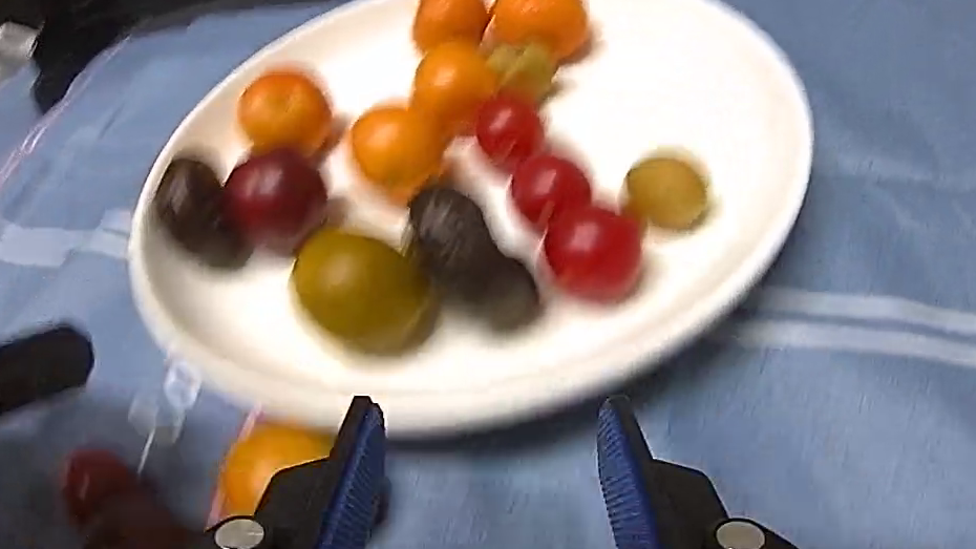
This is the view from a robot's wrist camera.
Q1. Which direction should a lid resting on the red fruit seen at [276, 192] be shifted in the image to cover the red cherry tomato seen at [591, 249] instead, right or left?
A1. right

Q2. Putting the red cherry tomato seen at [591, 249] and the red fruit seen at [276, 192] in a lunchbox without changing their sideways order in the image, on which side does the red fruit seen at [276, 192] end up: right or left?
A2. left

